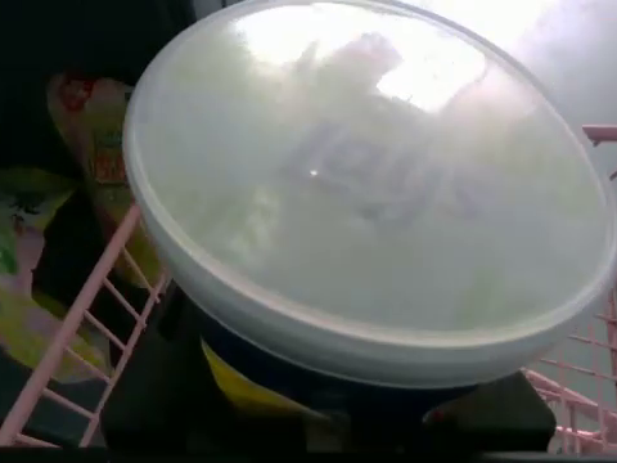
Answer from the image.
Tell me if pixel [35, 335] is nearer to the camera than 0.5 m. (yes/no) Yes
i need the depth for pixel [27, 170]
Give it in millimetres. Approximately 526 mm
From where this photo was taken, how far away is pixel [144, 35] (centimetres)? Approximately 30.7 cm
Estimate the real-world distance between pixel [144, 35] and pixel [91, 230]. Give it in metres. Approximately 0.261 m
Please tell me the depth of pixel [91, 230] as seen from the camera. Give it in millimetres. Approximately 478 mm
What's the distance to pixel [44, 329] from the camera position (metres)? Approximately 0.299 m
